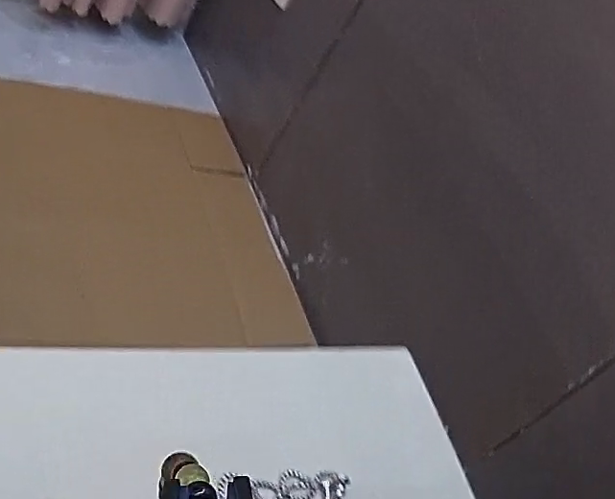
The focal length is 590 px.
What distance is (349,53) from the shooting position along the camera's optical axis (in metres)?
1.05

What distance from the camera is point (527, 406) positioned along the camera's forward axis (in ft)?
2.23

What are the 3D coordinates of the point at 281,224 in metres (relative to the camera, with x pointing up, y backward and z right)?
(0.050, -1.166, -0.050)

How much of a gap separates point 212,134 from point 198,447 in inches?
45.68

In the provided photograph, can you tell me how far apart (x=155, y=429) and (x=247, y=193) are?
1.01 metres

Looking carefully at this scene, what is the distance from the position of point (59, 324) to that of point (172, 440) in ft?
1.99

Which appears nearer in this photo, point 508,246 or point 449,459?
point 449,459

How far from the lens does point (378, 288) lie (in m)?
0.93

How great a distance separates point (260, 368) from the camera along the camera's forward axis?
305mm

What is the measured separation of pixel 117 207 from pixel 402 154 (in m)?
0.50

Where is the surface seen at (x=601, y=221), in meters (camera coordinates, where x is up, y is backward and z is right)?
(0.045, -0.634, 0.346)

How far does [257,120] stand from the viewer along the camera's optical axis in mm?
1288

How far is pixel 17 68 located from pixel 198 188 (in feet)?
1.70

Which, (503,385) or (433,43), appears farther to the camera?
(433,43)

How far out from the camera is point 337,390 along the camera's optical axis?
323mm

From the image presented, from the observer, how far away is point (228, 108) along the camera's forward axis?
1403 millimetres

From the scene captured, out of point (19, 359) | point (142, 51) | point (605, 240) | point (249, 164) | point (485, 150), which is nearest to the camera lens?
point (19, 359)

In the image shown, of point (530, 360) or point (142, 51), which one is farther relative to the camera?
point (142, 51)

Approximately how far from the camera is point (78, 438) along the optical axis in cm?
22.5

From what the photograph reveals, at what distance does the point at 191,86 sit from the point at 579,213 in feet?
3.57

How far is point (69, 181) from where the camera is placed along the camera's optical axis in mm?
1003

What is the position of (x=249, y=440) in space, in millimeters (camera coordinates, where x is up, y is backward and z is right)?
(-91, -270, -26)

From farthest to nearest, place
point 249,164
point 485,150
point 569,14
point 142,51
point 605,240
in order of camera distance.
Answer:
point 142,51 → point 249,164 → point 485,150 → point 569,14 → point 605,240
